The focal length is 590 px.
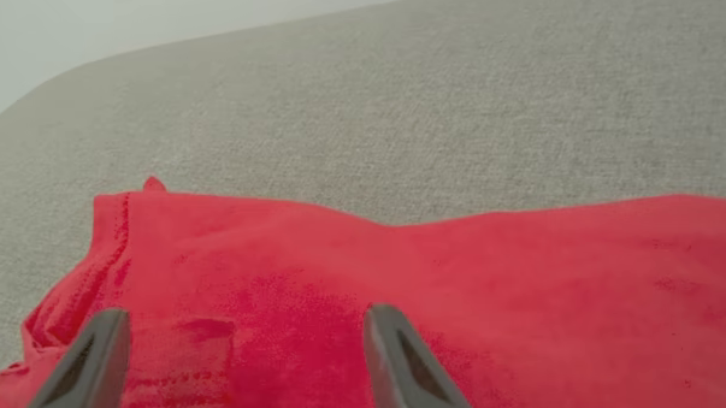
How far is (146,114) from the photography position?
0.365m

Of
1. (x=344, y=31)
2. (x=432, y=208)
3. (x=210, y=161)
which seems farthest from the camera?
(x=344, y=31)

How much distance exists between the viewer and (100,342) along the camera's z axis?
0.297 feet

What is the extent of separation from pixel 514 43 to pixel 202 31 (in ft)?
1.582

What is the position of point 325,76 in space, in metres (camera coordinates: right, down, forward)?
(-0.021, -0.066, 0.326)

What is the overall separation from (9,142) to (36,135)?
3.5 centimetres

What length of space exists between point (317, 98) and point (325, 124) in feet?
0.103

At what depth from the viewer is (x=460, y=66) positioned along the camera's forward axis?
29.0 centimetres

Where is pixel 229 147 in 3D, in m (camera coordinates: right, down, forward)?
(-0.065, -0.028, 0.294)

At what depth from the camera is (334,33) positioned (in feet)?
1.226

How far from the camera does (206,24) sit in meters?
0.680

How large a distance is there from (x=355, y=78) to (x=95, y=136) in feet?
0.568

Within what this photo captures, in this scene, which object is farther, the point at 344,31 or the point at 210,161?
the point at 344,31

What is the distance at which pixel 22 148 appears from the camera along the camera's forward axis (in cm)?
40.1

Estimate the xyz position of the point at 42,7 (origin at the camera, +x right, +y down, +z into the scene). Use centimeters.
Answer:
(-40.3, -25.0, 74.5)

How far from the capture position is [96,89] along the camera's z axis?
0.442 metres

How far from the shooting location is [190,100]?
0.361 m

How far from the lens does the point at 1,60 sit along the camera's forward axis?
833mm

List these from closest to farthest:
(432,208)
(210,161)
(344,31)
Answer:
1. (432,208)
2. (210,161)
3. (344,31)

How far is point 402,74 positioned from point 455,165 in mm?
89

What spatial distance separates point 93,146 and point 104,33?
1.468 ft
